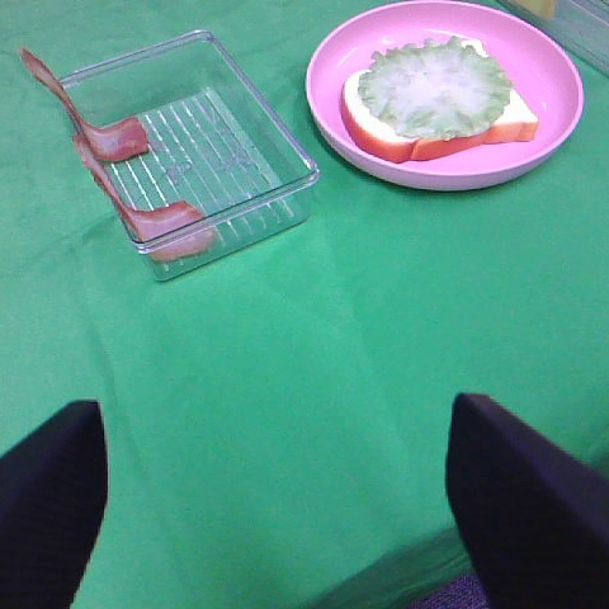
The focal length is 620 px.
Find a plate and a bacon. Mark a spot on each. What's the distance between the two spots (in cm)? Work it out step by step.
Plate: pixel (539, 69), depth ≈ 51.4 cm
Bacon: pixel (114, 142), depth ≈ 50.3 cm
Difference in the image plane ≈ 34.9 cm
Depth difference = 51.4 − 50.3 = 1.1 cm
Straight-line distance = √(difference in the image plane² + depth difference²) = √(34.9² + 1.1²) = 34.9 cm
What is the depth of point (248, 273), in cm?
43.0
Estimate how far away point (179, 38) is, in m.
0.510
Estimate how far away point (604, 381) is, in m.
0.376
